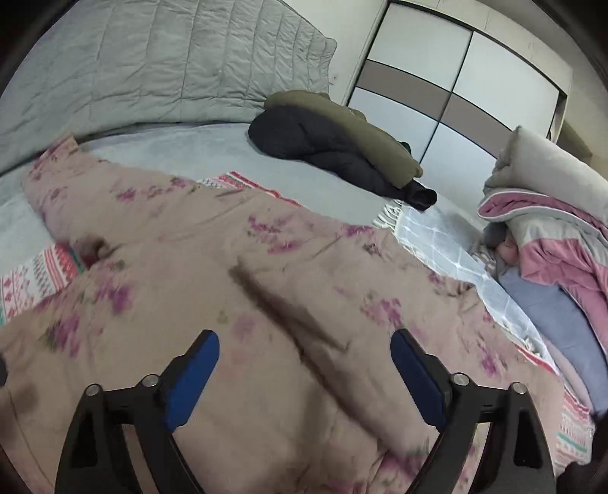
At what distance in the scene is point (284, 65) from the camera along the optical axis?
72.2 cm

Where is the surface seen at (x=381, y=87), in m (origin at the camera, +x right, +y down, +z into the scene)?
(0.613, -1.439, 1.421)

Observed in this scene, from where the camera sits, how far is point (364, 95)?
151.9 centimetres

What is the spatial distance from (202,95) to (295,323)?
0.735 m

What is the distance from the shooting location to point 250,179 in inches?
15.30

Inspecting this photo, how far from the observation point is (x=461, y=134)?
4.243 ft

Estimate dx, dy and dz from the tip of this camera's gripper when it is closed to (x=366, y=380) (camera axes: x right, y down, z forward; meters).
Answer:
(0.040, 0.042, 0.011)

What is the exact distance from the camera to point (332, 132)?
555mm

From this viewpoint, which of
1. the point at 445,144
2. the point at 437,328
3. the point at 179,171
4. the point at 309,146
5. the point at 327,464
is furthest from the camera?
the point at 445,144

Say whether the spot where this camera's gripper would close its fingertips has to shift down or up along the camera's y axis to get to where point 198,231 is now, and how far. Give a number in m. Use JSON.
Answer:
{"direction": "up", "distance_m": 0.065}

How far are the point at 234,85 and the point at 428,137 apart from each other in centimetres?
151.8

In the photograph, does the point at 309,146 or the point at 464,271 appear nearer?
the point at 464,271

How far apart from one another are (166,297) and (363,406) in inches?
5.64

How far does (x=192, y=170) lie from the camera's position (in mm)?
360

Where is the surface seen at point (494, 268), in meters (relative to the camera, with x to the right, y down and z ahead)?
(0.431, 0.008, 0.406)

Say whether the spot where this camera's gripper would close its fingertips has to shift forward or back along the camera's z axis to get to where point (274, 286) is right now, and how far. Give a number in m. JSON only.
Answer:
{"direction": "forward", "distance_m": 0.045}

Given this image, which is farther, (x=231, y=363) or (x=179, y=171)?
(x=179, y=171)

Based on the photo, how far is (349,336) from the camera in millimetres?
164

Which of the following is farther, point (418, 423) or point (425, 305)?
point (425, 305)

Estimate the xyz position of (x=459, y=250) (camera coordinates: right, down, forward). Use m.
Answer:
(0.352, -0.033, 0.450)

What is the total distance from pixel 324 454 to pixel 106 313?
0.496ft

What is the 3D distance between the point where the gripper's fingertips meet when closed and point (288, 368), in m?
0.029

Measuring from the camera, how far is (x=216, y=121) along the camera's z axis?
63.3cm

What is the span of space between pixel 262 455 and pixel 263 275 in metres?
0.127

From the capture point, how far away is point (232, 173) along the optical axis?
392 millimetres

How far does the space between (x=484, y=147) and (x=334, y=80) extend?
1240 mm

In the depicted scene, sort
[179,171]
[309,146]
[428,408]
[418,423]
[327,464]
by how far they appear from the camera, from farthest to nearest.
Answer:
[309,146]
[179,171]
[418,423]
[327,464]
[428,408]
